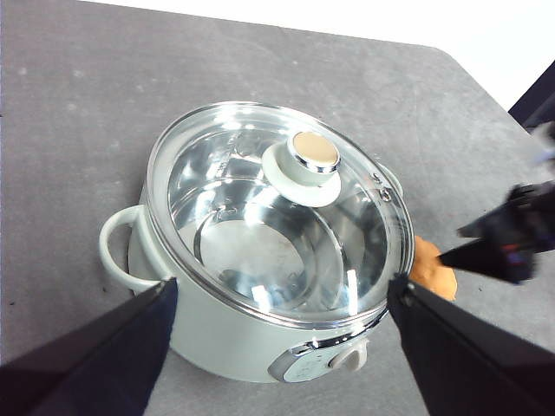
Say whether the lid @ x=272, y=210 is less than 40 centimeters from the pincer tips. Yep.
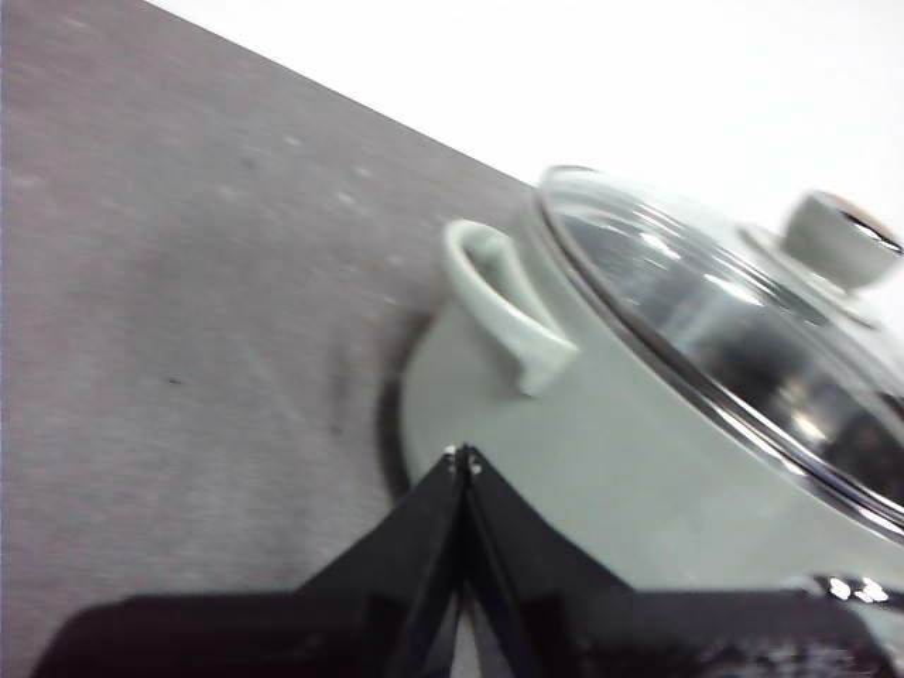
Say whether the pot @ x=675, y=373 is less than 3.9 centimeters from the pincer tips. Nope.
